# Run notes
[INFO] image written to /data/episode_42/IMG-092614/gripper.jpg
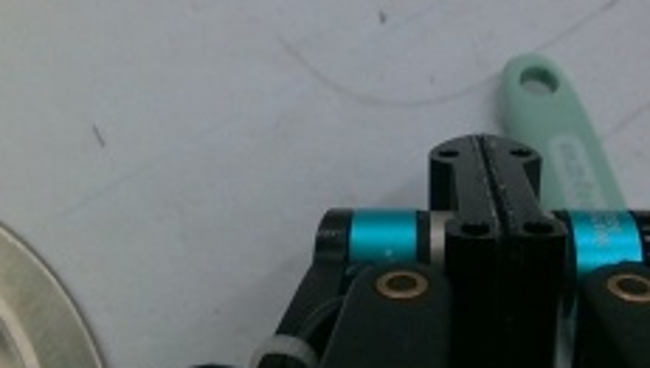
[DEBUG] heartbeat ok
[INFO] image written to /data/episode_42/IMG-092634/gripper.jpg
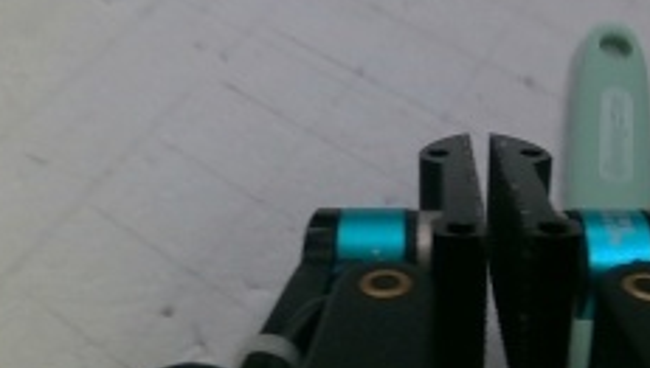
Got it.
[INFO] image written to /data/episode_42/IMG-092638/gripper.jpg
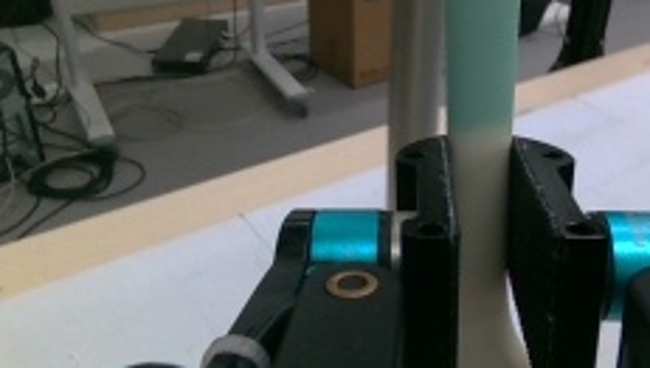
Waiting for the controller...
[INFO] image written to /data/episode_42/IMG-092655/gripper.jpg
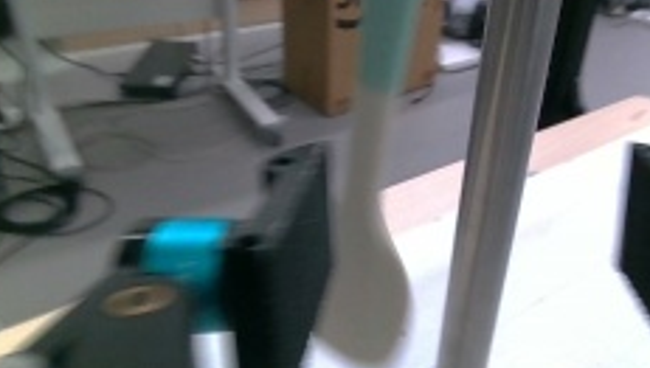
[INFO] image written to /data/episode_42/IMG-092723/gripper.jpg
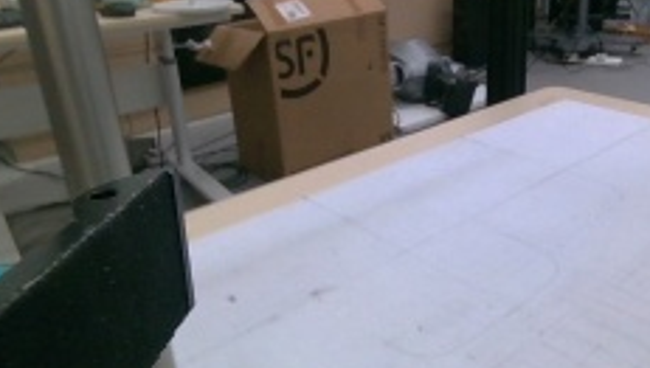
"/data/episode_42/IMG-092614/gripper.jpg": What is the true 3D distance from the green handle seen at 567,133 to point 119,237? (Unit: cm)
8.4 centimeters.

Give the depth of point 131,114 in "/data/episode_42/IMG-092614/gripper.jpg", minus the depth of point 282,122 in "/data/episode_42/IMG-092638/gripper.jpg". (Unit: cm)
-183.0 centimeters.

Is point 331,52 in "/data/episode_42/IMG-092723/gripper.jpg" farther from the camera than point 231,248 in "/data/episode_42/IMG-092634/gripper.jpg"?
Yes.

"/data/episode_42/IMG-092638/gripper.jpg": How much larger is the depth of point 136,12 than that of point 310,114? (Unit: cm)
62.3 centimeters.

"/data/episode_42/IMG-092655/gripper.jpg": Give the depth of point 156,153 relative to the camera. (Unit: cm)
192.4 centimeters.

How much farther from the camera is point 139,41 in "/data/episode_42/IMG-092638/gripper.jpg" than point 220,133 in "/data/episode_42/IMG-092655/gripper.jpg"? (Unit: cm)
51.0 centimeters.

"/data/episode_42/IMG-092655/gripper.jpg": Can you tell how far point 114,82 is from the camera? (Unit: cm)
233.5 centimeters.

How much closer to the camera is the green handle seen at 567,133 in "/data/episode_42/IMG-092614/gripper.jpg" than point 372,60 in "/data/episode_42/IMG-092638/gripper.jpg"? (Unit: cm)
202.1 centimeters.

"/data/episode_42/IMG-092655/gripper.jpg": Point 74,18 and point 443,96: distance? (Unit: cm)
125.1 centimeters.

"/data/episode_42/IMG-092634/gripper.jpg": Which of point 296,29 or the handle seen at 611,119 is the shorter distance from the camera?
The handle seen at 611,119.

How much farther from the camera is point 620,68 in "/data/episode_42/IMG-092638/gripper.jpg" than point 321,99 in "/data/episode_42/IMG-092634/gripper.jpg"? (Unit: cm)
60.9 centimeters.

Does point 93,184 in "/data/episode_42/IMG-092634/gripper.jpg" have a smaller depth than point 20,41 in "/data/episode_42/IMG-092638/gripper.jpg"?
Yes.

